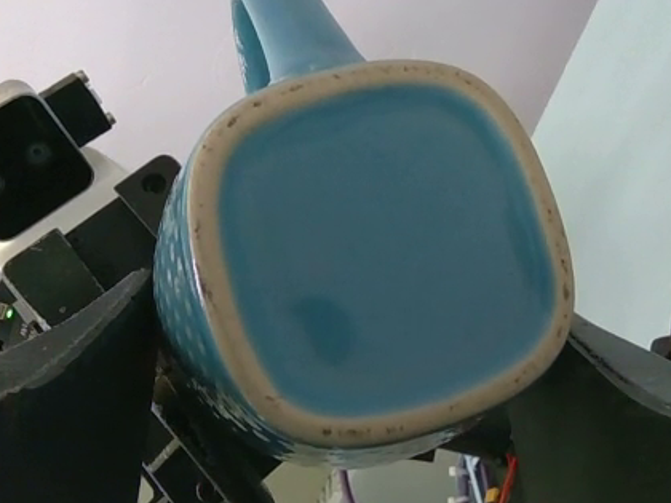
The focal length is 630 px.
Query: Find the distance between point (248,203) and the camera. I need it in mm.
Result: about 84 mm
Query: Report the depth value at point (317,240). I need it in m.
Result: about 0.086 m
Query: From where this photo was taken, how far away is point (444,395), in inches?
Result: about 3.4 in
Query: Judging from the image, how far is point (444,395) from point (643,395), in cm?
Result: about 2.5 cm
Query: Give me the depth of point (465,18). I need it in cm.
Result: about 64.5 cm
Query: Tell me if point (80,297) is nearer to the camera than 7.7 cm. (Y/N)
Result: N
